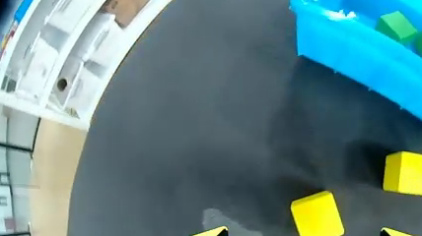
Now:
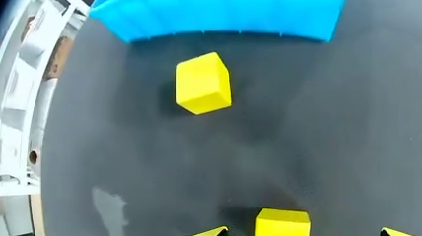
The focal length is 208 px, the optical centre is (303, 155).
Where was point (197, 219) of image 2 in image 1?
out of view
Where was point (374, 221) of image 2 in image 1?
out of view
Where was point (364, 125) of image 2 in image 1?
out of view
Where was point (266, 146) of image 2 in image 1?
[421, 228]
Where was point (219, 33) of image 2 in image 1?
[409, 116]
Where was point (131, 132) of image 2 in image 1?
[301, 174]
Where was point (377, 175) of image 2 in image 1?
out of view
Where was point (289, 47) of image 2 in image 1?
out of view
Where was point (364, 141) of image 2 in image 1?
out of view
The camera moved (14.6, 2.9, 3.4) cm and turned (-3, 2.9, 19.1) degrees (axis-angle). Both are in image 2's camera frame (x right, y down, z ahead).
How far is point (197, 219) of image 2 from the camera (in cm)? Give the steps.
Same point in image 1: out of view, so can't triangulate
Depth ≈ 13.6 cm
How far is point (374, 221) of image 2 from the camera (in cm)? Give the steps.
Same point in image 1: out of view, so can't triangulate
Depth ≈ 14.2 cm
